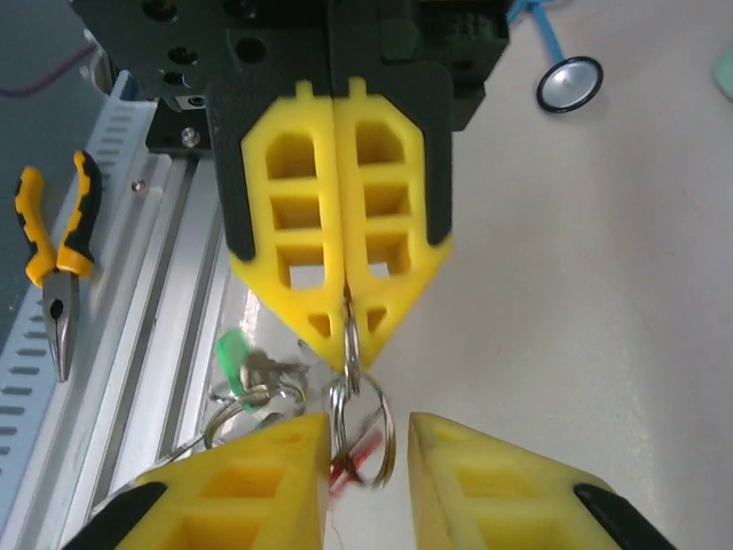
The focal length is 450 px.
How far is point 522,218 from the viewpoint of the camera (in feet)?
0.971

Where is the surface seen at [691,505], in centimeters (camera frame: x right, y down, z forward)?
(16.3, 11.5, 22.2)

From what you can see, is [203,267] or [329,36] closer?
[329,36]

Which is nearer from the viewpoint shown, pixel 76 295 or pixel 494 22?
pixel 494 22

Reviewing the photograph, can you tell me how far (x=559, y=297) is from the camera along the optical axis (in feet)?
0.891

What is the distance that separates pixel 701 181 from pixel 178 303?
1.168 feet

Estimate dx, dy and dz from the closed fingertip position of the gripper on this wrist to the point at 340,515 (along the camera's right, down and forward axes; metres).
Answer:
(-0.013, 0.087, 0.131)

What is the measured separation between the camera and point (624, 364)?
253mm

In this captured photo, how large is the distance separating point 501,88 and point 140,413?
1.097ft

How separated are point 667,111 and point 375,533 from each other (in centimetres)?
35.0

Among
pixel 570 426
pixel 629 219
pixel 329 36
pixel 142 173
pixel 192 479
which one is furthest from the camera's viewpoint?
pixel 142 173

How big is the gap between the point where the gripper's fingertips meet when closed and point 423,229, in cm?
4.6

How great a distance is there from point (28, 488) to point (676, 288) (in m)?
0.384

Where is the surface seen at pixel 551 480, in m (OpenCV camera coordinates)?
(0.027, 0.030, 0.064)

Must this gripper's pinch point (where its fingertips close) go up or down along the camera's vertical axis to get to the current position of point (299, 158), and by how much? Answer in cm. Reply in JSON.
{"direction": "up", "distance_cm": 6.0}

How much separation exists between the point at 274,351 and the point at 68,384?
120 mm

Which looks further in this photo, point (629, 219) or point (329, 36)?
point (629, 219)

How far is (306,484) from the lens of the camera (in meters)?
0.065

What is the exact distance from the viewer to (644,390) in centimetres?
24.6

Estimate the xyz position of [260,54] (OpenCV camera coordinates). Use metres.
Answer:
(-0.022, -0.047, 0.095)

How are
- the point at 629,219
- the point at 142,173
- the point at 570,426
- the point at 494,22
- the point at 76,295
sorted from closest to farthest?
the point at 494,22, the point at 570,426, the point at 76,295, the point at 629,219, the point at 142,173

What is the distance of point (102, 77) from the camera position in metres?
0.367

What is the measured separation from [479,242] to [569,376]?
9.6 centimetres

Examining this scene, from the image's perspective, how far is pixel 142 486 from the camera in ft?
0.208

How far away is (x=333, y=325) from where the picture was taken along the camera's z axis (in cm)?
10.2

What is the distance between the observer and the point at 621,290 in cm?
27.2

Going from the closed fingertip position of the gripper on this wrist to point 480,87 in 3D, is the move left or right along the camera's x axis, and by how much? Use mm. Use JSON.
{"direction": "right", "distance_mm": 34}
